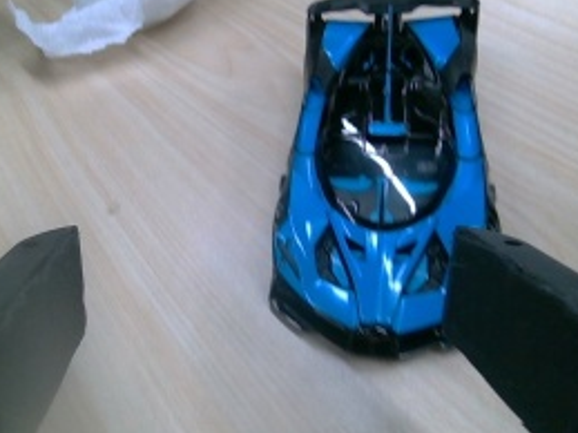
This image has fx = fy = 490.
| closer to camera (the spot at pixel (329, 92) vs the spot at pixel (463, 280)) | The spot at pixel (463, 280) |
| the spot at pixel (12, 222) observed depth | 7.6 inches |
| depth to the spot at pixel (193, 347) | 6.1 inches |
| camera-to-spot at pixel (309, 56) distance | 8.0 inches |
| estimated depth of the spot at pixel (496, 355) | 3.4 inches |
